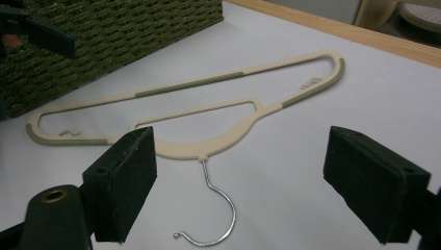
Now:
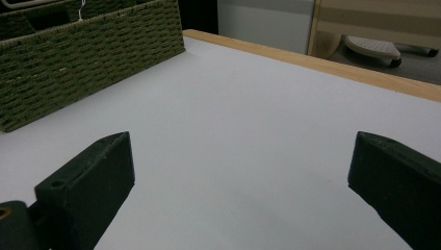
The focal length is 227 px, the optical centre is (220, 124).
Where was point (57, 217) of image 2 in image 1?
on the gripper
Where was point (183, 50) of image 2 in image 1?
[221, 19]
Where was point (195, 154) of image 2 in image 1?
[242, 175]
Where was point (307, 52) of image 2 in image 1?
[354, 22]
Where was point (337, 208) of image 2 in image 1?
out of view
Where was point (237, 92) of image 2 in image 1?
[295, 83]
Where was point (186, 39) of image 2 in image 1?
[226, 4]
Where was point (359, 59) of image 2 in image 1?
[415, 34]
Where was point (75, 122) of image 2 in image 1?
[91, 109]
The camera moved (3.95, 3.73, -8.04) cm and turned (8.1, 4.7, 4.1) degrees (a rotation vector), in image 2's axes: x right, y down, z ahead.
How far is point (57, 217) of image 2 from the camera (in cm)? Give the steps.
Match in image 1: it moves with the camera, so can't triangulate
Estimated depth ≈ 5.7 cm
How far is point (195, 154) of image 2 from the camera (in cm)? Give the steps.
Match in image 1: (242, 175)
Lens distortion: small
Corrected for the turn = (242, 175) rotated by (-8.1, -4.7, -4.1) degrees = (229, 209)
Disparity in y = 209 − 154 = 55 px
Pixels from centre = 209 − 124 = 85 px
Depth = (focal length × move down − pixels from centre × move ahead) / disparity = (227 × 3.73 − 85 × (-8.04)) / 55 = (846.71 − (-683.4)) / 55 = 1530.11 / 55 = 27.8 cm
